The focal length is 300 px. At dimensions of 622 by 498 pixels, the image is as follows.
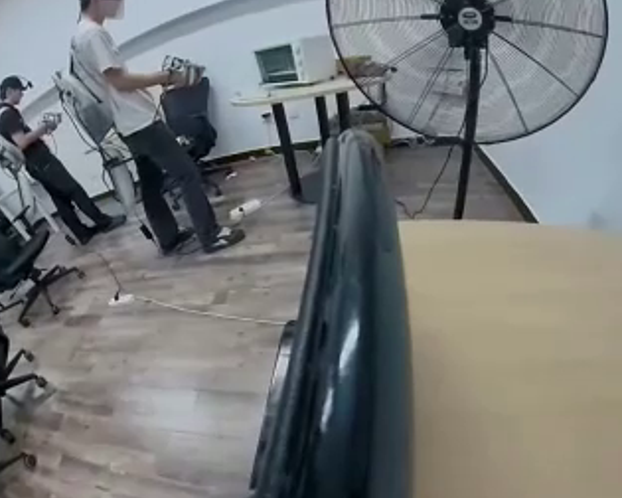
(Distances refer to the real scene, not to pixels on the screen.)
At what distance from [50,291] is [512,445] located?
3.20 metres

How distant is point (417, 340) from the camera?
1.000 feet

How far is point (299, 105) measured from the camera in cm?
296.8

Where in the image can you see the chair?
(2, 259)

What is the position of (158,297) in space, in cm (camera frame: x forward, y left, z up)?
(172.9, 94.5, -25.9)

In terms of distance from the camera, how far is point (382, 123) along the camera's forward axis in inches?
108.38

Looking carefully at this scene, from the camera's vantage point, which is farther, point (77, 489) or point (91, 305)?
point (91, 305)

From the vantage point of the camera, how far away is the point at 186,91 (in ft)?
9.25

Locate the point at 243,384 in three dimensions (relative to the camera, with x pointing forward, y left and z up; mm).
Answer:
(1138, 287, -555)

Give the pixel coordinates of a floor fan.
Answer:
(466, 14)

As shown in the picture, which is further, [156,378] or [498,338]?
[156,378]

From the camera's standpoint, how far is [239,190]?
8.827 feet

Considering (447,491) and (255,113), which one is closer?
(447,491)

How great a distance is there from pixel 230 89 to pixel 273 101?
1524 millimetres

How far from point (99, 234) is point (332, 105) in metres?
2.57

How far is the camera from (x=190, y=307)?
1.59m

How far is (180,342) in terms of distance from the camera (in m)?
1.39

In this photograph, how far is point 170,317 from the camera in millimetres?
1562

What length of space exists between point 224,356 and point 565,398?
1.30 m
